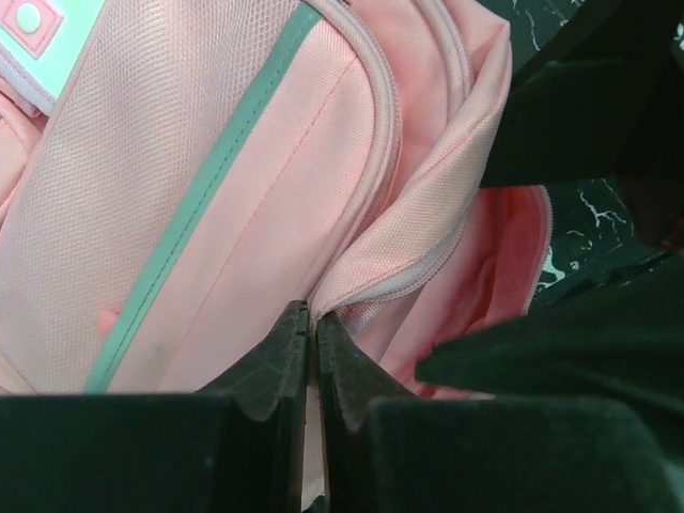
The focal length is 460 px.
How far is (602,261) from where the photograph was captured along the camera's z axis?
13.86 inches

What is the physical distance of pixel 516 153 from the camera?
0.172 meters

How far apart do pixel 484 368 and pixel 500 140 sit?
0.287 feet

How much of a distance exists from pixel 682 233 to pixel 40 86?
23.5 centimetres

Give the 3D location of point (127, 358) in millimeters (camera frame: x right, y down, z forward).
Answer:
(-83, 39, 173)

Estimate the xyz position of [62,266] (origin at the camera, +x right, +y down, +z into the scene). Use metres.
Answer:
(-0.110, 0.004, 0.176)

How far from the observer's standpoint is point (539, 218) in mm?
197

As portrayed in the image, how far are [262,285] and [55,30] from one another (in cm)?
12.9

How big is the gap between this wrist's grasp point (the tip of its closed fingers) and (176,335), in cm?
5.5

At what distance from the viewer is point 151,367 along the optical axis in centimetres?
17.3

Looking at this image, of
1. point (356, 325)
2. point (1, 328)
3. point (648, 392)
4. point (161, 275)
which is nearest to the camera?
point (648, 392)

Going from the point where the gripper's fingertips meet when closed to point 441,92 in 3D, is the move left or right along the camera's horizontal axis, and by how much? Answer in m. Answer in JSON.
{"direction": "right", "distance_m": 0.042}

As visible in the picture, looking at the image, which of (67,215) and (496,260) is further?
(496,260)

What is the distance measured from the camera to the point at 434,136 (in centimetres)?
14.9

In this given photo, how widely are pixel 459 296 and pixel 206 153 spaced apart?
0.135 metres

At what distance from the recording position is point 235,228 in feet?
0.513

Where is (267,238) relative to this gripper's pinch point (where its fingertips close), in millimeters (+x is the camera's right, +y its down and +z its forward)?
(-15, -25, 5)

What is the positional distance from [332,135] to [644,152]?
4.25 inches

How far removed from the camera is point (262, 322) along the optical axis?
156 millimetres

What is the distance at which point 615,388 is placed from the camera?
0.353ft

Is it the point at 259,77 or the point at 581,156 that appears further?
the point at 581,156

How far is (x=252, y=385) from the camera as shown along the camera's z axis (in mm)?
82

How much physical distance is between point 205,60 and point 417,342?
15.9 cm

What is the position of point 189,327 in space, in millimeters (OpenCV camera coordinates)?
(-56, 26, 165)

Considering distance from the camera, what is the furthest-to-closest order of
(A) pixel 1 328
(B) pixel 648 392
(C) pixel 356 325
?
(A) pixel 1 328 → (C) pixel 356 325 → (B) pixel 648 392

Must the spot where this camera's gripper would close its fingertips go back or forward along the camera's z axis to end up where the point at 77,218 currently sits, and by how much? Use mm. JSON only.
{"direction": "forward", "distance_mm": 22}

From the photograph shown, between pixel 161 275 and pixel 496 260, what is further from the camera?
pixel 496 260
